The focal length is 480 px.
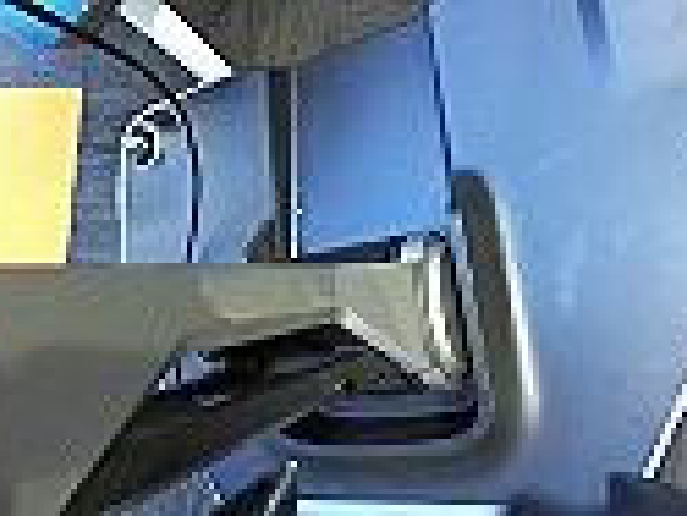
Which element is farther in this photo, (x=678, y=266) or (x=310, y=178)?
(x=310, y=178)

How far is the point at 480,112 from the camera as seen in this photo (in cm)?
42.5

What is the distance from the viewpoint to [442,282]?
0.36m

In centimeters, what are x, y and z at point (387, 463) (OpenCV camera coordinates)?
(3.9, 18.2, 41.9)

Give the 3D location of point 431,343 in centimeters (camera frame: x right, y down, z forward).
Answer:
(6.5, 6.3, 34.8)

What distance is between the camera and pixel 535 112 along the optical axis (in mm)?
403

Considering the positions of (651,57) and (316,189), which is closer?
(651,57)

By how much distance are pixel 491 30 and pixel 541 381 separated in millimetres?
314

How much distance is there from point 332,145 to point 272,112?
8.0 centimetres

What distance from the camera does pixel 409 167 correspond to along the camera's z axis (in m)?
0.48

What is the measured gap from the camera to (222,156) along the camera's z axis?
21.99 inches

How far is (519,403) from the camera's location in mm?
378

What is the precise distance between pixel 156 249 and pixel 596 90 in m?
0.49

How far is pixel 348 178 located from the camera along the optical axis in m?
0.51

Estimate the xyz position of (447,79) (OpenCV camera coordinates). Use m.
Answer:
(0.098, -0.167, 0.444)

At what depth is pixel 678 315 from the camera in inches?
13.24

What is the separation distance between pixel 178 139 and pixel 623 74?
1.551 ft

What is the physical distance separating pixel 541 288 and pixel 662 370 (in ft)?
0.34

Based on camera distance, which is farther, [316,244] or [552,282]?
[316,244]

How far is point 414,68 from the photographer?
510 millimetres

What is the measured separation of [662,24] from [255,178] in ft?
1.31
